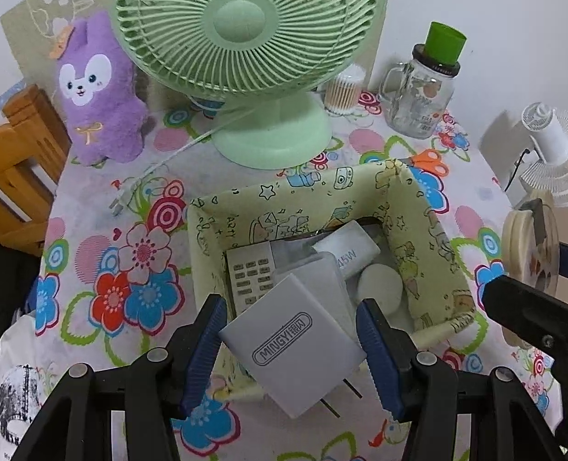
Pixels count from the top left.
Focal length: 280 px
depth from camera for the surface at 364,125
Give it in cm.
40.5 cm

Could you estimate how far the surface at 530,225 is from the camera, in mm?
83 mm

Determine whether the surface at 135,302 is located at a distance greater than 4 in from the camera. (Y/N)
Y

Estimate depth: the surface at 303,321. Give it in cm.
9.9 cm

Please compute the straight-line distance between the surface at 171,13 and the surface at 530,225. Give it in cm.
23.7 cm

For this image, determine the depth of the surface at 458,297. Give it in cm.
18.5 cm

